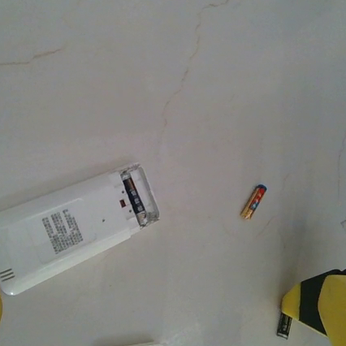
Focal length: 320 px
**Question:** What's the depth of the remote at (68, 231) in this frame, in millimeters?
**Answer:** It's roughly 214 mm from the lens.

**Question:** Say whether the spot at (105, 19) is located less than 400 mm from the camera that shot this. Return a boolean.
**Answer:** True

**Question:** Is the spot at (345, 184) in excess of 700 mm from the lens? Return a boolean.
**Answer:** False

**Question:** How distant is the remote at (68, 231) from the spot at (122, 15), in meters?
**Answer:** Roughly 0.199 m in a straight line.

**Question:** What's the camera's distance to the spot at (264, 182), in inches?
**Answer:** About 13.8 in from the camera.

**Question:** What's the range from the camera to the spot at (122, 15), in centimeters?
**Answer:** Approximately 28.8 cm.

